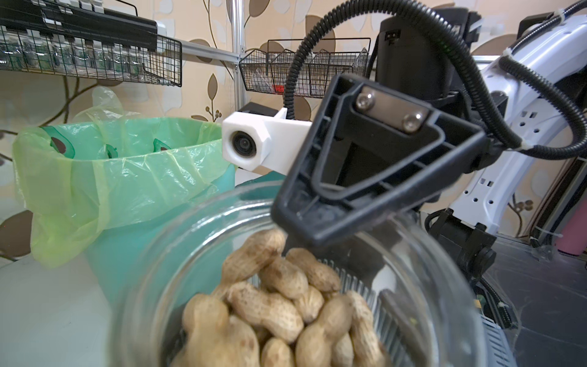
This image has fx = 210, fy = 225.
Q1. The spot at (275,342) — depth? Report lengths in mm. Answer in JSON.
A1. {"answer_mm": 65}

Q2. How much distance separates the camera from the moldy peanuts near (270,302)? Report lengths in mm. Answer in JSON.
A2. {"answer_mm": 68}

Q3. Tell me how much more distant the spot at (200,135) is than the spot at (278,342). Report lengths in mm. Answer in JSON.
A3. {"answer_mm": 308}

